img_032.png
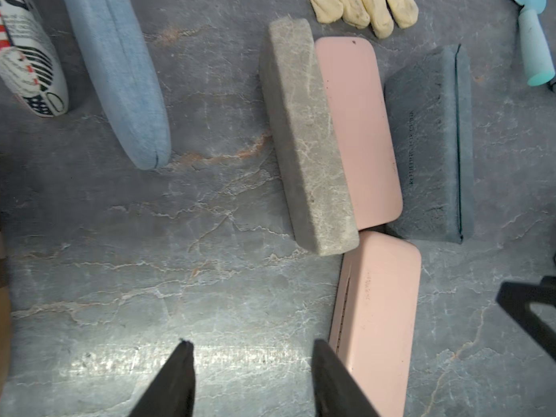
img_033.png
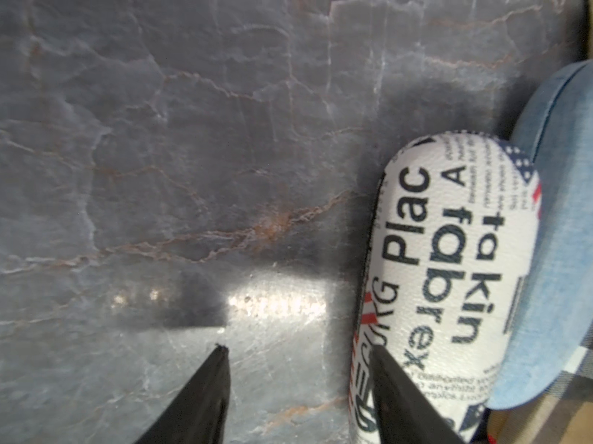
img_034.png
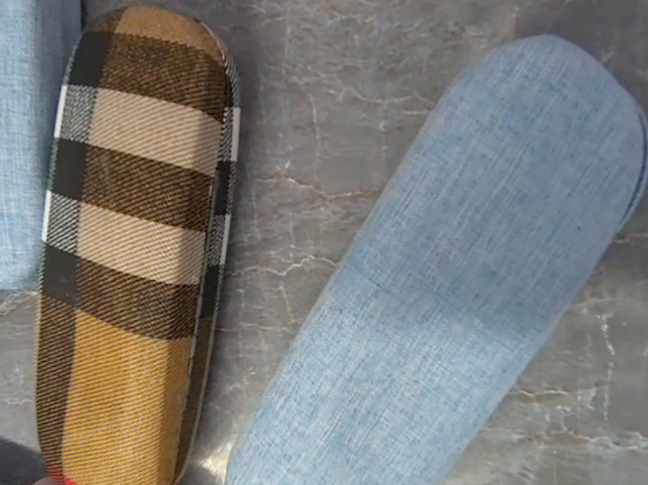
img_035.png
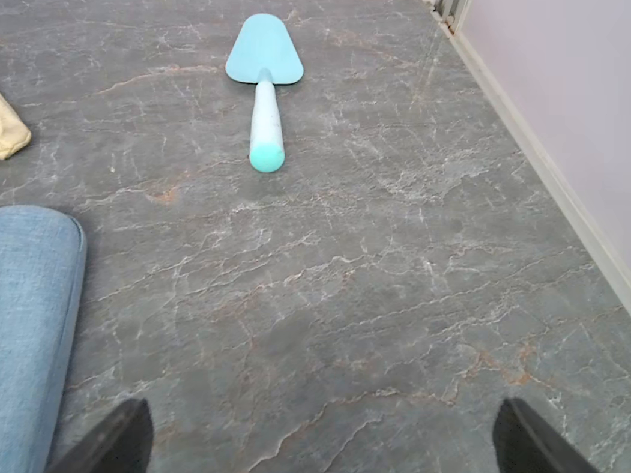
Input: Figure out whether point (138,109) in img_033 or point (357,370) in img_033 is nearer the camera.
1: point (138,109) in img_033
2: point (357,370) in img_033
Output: 1
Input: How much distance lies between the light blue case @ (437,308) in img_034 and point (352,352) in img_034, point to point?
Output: 26 mm
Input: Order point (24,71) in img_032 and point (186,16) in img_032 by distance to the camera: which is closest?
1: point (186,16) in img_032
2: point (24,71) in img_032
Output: 2
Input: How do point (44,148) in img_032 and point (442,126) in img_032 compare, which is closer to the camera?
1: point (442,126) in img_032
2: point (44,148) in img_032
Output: 2
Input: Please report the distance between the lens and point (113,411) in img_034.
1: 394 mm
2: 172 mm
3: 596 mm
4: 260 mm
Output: 2
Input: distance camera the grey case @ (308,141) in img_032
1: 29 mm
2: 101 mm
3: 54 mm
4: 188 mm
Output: 4
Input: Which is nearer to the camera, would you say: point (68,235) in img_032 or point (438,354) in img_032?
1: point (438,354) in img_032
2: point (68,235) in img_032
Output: 2
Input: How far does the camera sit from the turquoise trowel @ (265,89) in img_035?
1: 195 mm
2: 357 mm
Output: 2
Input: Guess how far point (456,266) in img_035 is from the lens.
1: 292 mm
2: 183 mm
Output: 1
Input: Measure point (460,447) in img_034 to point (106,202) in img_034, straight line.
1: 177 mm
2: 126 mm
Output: 2
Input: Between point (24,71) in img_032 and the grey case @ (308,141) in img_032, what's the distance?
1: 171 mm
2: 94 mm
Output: 1
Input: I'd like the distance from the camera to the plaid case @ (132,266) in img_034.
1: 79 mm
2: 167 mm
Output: 2
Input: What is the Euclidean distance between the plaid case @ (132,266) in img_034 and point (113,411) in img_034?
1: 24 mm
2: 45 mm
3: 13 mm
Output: 2
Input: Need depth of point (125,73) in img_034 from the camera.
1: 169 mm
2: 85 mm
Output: 1
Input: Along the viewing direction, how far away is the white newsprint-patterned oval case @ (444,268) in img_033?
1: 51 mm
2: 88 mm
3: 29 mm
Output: 2
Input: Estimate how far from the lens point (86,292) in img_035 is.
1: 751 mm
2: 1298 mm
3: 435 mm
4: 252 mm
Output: 4
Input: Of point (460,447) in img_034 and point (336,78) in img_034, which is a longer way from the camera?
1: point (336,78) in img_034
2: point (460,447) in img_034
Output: 1
